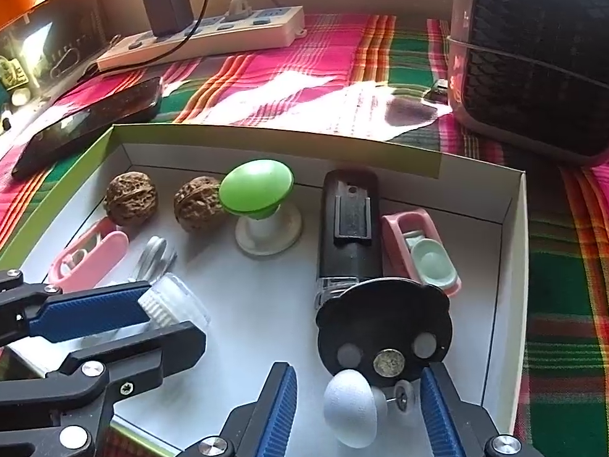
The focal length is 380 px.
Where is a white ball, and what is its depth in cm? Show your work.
Location: (356, 408)
Edge pixels: (326, 388), (377, 430)
Size in the image = √((377 - 326)² + (430 - 388)²) = 66 px
Physical size ≈ 2.0 cm
Distance = focal length × physical size / size in the image = 380 × 2.0 / 66 = 11.5 cm
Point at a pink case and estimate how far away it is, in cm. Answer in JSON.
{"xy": [109, 252], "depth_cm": 16.5}
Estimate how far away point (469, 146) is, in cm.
21.5
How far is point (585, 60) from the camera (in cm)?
14.6
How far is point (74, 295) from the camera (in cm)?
11.7
